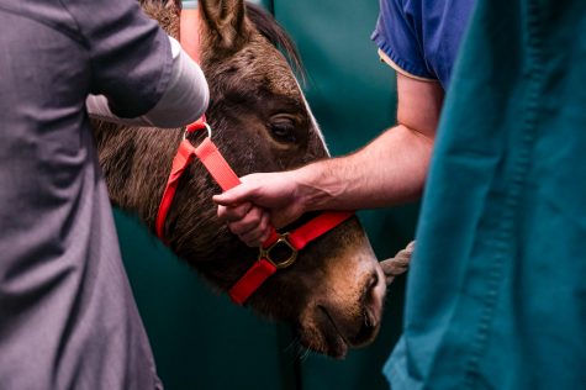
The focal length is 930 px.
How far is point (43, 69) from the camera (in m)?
0.808
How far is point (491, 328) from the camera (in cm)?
71.3
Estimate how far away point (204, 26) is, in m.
1.196
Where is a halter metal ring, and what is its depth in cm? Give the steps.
Position in the image: (272, 253)
Edges: (258, 256), (297, 251)
Span in pixels = sqrt((297 - 258)^2 + (256 - 251)^2) = 39 px
Physical span: about 5.0 cm
Depth = focal length * physical span / span in pixels = 930 * 5.0 / 39 = 119.2 cm
